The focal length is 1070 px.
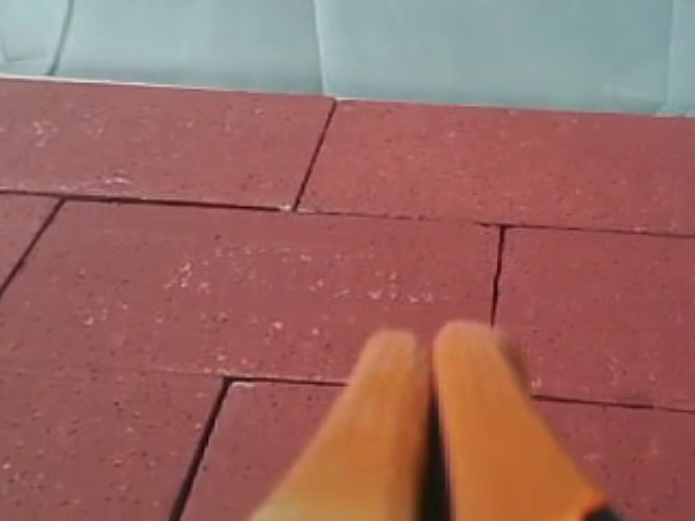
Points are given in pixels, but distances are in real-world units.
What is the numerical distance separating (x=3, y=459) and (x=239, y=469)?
0.097m

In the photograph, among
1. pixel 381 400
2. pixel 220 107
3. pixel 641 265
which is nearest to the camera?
pixel 381 400

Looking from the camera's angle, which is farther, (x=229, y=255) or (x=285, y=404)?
(x=229, y=255)

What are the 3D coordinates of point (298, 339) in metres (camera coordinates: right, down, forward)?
(-0.022, 0.036, 0.505)

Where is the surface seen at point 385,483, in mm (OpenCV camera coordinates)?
(3, 17, 87)

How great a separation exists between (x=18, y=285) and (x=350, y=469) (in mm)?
488

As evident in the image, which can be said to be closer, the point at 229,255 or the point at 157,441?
the point at 157,441

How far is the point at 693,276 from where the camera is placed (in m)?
0.522

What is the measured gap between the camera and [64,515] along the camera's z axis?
1.442 ft

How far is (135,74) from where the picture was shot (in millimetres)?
816

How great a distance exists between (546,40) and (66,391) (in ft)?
1.322

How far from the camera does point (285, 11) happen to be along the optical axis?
2.469ft

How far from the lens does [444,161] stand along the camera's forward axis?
23.96 inches

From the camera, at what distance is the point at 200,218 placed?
1.904 ft

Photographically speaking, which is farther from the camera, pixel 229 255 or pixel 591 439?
pixel 229 255

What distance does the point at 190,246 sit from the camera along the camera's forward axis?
56.4 cm

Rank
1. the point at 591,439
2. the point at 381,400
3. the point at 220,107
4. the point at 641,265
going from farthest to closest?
the point at 220,107 > the point at 641,265 > the point at 591,439 > the point at 381,400

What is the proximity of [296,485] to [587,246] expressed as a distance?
0.475 m

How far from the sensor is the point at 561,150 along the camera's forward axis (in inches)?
24.10

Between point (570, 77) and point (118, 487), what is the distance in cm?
43.4

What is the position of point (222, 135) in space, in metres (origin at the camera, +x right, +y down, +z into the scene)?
(-0.074, -0.074, 0.642)

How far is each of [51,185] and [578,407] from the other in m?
0.321

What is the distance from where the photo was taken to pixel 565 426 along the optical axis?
45.5 centimetres
